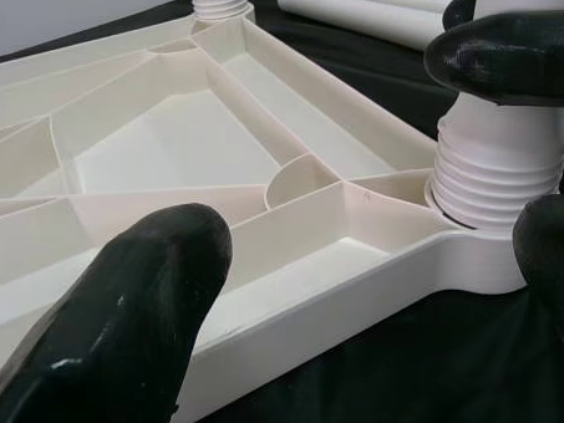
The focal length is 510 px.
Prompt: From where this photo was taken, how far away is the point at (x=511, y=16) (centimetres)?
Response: 11.8 cm

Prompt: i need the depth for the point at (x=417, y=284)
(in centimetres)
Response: 17.8 cm

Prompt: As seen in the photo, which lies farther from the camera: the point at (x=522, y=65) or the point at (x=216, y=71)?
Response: the point at (x=216, y=71)

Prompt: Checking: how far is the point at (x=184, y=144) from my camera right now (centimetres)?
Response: 29.8 cm

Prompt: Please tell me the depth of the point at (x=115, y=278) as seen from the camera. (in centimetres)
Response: 7.1 cm

